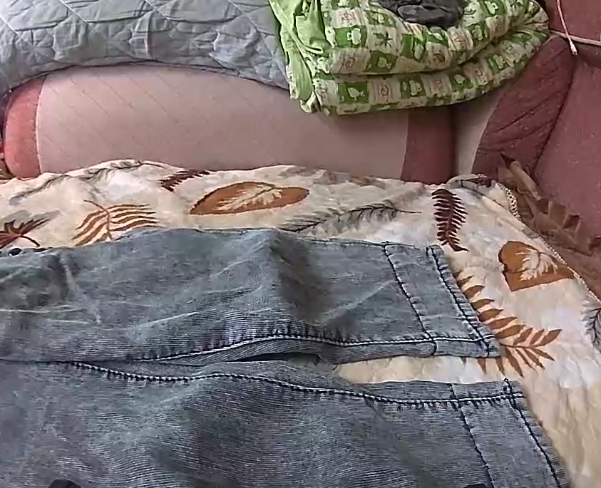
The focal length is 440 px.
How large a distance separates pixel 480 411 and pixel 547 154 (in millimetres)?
639

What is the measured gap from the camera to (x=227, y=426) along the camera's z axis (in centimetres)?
22.9

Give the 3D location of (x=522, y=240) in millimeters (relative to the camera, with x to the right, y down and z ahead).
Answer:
(315, -21, 572)

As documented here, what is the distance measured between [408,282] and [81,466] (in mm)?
317

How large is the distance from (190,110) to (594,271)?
2.125 ft

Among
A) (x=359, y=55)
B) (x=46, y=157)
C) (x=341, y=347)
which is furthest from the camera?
(x=46, y=157)

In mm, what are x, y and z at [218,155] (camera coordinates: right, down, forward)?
(-129, -147, 696)

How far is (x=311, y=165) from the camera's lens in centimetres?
71.8

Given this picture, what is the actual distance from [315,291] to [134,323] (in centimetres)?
14.9

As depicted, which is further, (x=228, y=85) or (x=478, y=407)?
(x=228, y=85)

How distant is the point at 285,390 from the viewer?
0.264m

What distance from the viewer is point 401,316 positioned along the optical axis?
1.178 feet

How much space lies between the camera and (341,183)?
2.183 ft

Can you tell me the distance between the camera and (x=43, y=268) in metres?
0.324

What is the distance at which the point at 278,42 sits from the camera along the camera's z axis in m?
0.629

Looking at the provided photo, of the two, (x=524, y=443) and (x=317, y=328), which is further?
(x=317, y=328)

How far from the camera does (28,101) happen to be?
64.2 cm

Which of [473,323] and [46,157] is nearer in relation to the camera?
[473,323]

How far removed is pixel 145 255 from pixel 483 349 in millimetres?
299

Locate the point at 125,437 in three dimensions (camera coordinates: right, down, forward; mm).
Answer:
(-98, 104, 212)

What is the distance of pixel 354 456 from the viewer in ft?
0.723

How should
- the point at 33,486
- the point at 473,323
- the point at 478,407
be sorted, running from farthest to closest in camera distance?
the point at 473,323 > the point at 478,407 > the point at 33,486

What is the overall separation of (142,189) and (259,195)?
0.513 feet
